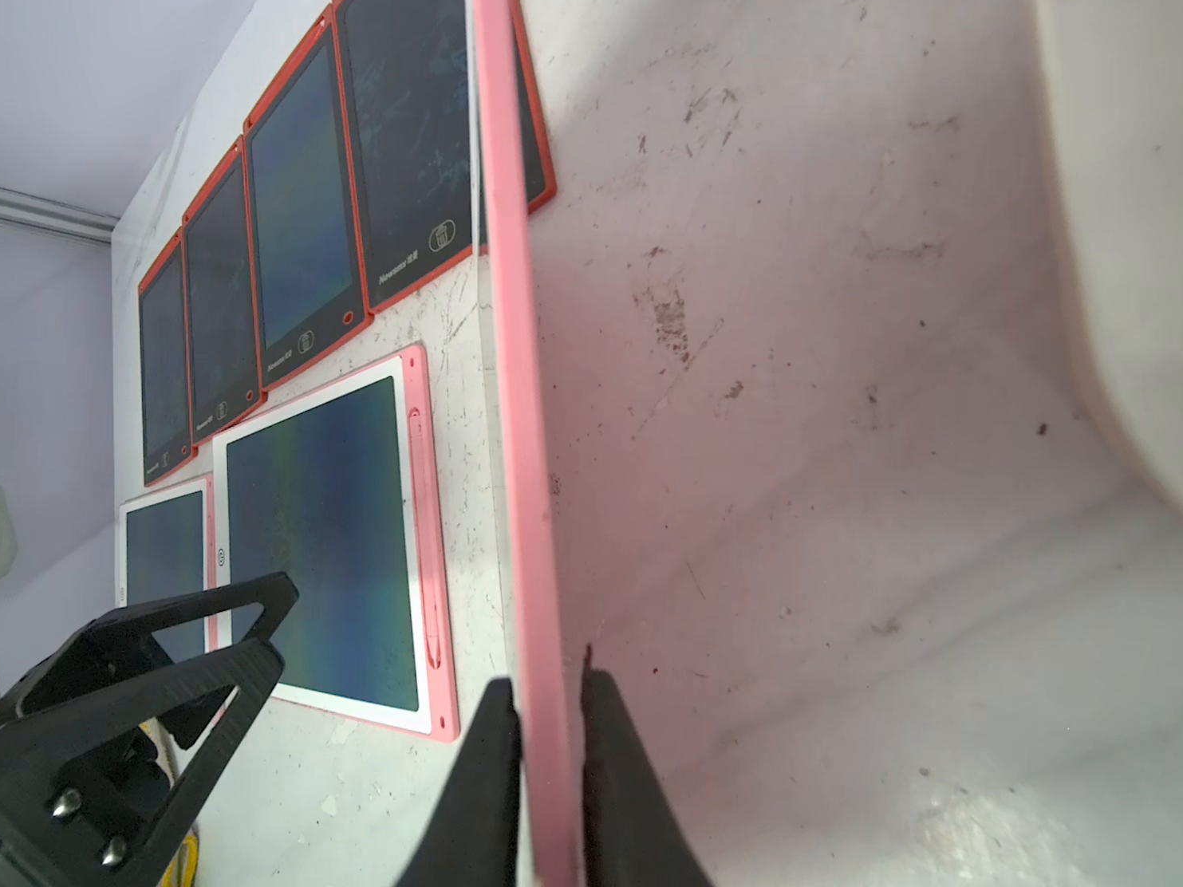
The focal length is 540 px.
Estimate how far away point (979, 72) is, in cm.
14.9
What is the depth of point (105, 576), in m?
0.674
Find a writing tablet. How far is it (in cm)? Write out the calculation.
Pixel: (162, 290)
Edge pixels: (160, 254), (169, 473)
Span in the image = √((169 − 160)² + (473 − 254)²) = 219 px
Actual span ≈ 22.5 cm
Distance = focal length × actual span / span in the image = 540 × 22.5 / 219 = 55.5 cm
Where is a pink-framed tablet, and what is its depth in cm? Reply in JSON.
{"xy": [167, 519], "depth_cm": 53.8}
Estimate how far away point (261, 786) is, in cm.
39.1
